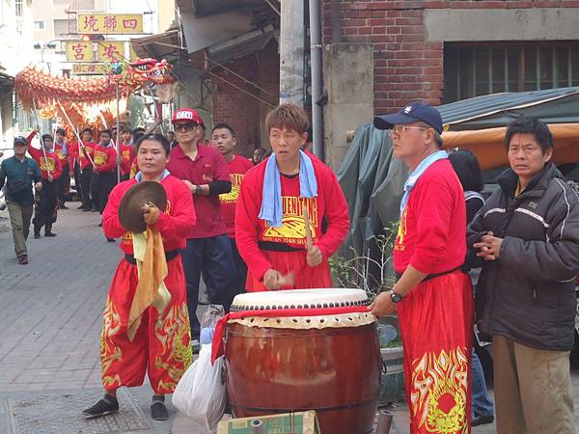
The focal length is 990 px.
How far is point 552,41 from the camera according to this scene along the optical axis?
11.0m

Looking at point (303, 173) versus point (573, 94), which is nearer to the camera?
point (303, 173)

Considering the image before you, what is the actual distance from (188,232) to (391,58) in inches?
195

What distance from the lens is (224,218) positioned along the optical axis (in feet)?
31.2

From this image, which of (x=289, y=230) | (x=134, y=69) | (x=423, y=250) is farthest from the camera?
(x=134, y=69)

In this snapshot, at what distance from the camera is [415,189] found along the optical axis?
4.51 meters

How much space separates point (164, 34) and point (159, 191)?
15441 millimetres

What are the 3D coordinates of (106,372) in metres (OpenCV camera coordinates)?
(-1.16, 0.99, 6.27)

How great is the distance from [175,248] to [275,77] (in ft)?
48.1

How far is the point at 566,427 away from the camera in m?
4.50

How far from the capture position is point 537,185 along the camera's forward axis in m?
4.54

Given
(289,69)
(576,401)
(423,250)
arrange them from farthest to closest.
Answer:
(289,69) > (576,401) > (423,250)

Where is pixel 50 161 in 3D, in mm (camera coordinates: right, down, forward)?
(-4758, -1105, 19688)

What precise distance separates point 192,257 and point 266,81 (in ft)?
43.4

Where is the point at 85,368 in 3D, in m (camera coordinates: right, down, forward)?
(-1.64, 1.22, 7.94)

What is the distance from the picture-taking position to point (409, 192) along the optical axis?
15.0 ft

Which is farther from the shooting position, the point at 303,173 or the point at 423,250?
the point at 303,173

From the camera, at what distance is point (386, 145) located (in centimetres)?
820

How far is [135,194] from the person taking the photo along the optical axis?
6008 millimetres

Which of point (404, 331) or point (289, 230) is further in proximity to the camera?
point (289, 230)

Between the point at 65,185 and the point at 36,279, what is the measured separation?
41.3 feet

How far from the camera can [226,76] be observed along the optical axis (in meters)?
22.4

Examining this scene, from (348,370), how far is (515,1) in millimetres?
7230
